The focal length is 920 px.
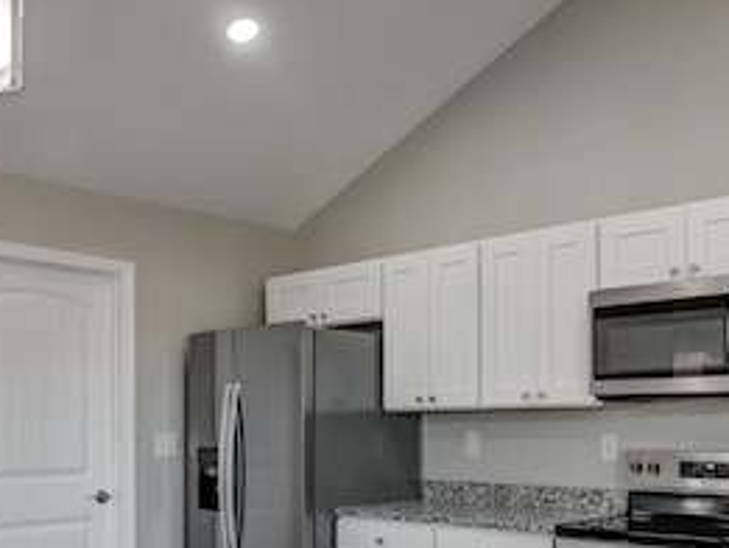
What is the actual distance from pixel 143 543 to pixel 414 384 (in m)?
1.54

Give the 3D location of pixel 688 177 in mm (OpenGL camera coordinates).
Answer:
(1297, 377, -3633)

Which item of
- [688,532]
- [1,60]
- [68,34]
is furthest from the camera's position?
[68,34]

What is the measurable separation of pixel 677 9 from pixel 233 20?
1.77 metres

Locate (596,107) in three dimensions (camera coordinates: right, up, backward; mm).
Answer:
(1008, 703, -3999)

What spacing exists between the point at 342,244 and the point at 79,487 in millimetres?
1809

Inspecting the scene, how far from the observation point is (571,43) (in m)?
4.14

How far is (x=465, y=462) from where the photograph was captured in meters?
4.23

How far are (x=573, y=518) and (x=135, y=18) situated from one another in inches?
101

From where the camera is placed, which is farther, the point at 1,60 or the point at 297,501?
the point at 297,501

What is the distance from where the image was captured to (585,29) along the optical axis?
409 centimetres

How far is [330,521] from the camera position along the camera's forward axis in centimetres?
395

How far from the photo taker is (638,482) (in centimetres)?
352

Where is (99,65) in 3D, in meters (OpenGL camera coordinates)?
(-1.02, 0.79, -3.82)

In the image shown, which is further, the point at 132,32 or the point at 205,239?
the point at 205,239

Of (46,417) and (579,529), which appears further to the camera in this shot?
(46,417)

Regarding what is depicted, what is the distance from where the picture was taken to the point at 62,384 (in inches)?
169

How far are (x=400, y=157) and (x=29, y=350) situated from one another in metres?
1.99

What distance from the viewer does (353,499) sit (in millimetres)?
4078

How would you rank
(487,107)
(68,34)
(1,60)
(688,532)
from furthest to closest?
(487,107)
(68,34)
(688,532)
(1,60)

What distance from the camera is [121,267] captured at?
14.8 ft

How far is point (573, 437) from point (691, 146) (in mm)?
1281

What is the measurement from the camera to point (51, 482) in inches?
164
